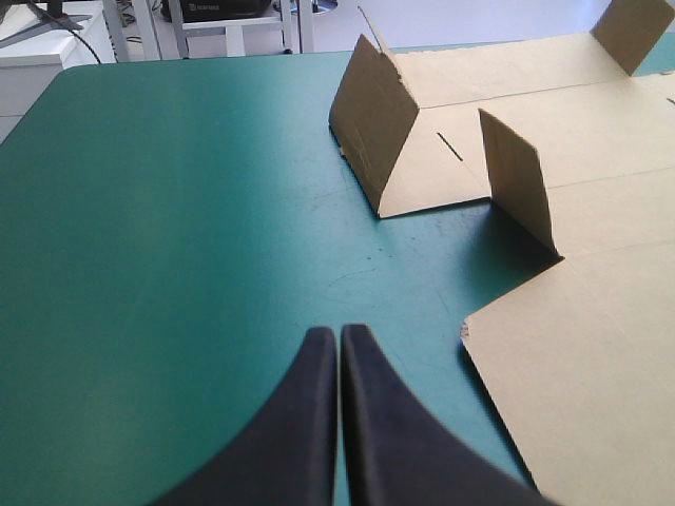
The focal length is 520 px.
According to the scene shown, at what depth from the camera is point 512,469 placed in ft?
0.877

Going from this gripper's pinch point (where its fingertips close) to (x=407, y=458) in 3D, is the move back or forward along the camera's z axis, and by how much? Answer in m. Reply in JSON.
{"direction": "back", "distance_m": 0.052}

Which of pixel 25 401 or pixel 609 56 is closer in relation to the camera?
pixel 25 401

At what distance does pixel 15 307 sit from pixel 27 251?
0.062 meters

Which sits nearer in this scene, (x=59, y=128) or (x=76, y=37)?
(x=59, y=128)

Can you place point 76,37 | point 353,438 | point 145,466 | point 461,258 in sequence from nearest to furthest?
point 353,438 < point 145,466 < point 461,258 < point 76,37

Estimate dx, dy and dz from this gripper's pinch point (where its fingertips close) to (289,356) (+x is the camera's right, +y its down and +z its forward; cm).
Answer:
(-2.9, 5.0, 20.6)

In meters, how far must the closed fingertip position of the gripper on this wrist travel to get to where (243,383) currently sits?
0.209

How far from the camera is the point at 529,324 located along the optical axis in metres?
0.340

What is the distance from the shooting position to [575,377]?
30.8 cm

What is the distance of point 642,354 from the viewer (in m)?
0.319

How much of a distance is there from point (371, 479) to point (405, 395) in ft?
0.079

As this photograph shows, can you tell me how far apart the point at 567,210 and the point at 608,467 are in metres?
0.222

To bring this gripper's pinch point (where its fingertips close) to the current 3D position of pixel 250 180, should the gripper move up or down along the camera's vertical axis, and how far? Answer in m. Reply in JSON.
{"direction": "up", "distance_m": 0.075}

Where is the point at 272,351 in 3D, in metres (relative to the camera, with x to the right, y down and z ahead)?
(-0.038, 0.079, 0.329)

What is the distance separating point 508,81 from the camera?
0.637 m

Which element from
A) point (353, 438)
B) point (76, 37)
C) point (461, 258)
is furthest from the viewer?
point (76, 37)

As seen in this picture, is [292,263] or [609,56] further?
[609,56]

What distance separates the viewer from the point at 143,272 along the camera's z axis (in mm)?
391

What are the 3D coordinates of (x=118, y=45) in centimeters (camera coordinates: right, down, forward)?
(-74.7, -63.3, 183.4)

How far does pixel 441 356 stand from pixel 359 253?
0.108 m

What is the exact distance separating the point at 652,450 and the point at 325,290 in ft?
0.686

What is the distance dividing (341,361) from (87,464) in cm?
23.9

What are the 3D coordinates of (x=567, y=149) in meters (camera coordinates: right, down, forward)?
(0.228, -0.076, 0.510)

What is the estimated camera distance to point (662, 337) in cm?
32.9

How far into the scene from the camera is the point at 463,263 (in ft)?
1.275

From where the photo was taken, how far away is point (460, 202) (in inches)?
17.65
